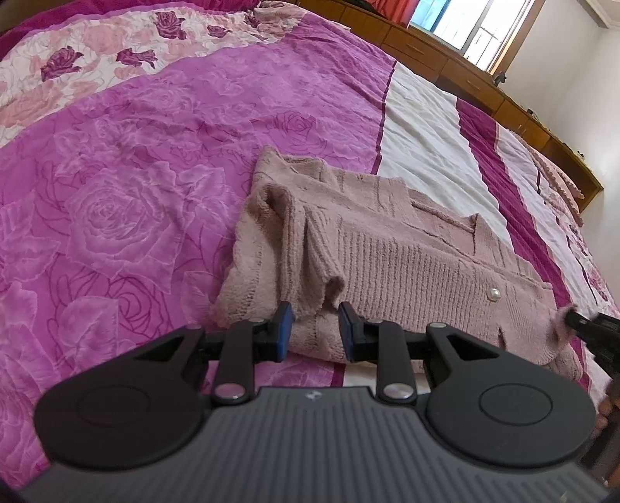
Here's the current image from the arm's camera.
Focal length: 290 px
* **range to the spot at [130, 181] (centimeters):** 22.1
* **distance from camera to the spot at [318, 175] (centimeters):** 32.9
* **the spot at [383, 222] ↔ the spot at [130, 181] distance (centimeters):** 25.6
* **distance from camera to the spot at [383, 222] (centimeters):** 29.9
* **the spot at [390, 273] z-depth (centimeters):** 22.4
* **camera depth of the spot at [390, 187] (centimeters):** 37.1
